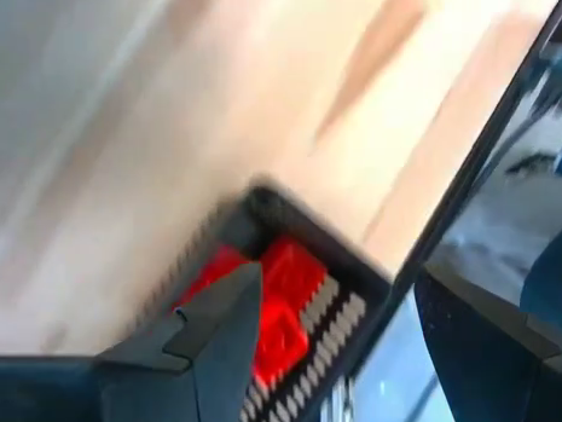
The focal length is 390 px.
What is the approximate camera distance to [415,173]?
0.893ft

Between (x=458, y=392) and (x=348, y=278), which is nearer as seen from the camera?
(x=458, y=392)

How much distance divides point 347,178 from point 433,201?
8.3cm

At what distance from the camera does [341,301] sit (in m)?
0.22

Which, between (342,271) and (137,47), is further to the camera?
(342,271)

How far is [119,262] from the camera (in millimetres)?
201

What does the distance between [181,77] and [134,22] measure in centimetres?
3.0

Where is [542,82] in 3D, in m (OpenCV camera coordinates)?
(0.205, -0.101, 0.292)

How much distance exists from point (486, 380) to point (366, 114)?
0.20 m

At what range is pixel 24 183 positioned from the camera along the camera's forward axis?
0.18 metres

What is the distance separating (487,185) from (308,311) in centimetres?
18.8

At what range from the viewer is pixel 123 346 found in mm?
64

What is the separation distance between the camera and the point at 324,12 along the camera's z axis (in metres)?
0.21

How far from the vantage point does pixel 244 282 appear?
0.299 feet

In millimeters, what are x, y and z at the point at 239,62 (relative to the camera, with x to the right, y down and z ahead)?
(-21, -76, 201)

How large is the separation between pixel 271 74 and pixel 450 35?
13.5 centimetres

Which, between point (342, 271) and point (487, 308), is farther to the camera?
point (342, 271)

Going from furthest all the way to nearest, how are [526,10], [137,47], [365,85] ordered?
[526,10] > [365,85] > [137,47]

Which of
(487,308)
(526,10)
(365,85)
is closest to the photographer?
(487,308)

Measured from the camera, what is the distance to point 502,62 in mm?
283

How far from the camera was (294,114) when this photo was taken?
0.726 ft

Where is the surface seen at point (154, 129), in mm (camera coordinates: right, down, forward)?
(-60, -39, 193)

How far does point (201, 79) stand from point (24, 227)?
0.10 m
